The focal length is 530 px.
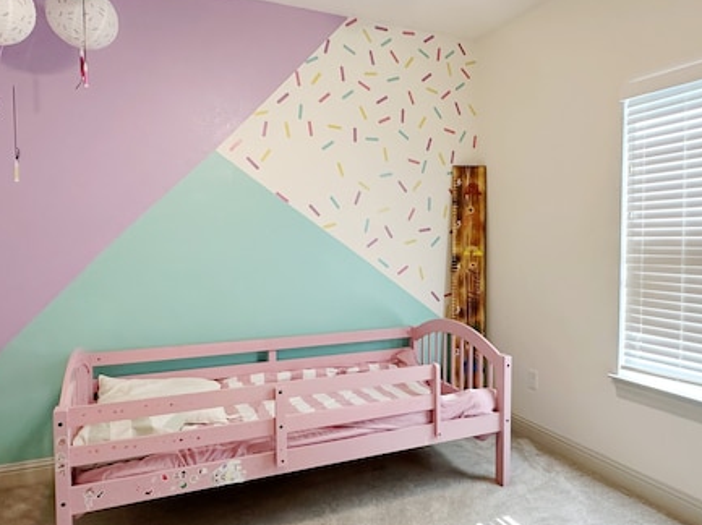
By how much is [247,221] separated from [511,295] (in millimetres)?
1640

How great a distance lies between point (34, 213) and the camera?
264 centimetres

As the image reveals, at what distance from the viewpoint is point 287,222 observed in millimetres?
3051

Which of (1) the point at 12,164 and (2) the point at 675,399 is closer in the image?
(2) the point at 675,399

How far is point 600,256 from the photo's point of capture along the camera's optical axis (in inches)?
99.7

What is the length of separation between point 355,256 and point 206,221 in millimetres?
880

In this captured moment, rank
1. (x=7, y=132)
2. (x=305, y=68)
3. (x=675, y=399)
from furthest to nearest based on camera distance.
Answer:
(x=305, y=68) > (x=7, y=132) > (x=675, y=399)

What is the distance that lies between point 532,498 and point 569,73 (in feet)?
6.95

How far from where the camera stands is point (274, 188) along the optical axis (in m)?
3.01

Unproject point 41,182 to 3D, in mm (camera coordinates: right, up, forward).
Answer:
(-1460, 381, 2639)

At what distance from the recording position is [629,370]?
2420 mm

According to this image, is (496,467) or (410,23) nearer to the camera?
(496,467)

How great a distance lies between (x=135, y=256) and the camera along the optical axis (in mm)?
2785

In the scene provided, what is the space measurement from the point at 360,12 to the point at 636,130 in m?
1.67

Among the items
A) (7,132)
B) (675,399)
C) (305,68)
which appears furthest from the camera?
(305,68)

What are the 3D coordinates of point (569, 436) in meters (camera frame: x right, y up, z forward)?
(1.18, -0.93, 2.72)

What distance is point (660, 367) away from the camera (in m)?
2.25

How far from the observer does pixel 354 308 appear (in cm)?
322

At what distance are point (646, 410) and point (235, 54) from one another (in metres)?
2.74

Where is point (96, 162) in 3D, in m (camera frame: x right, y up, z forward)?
(-1.25, 0.49, 2.72)

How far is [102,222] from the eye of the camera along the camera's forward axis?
2.74 meters

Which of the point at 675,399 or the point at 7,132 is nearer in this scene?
the point at 675,399

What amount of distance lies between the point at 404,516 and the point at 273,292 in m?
1.39
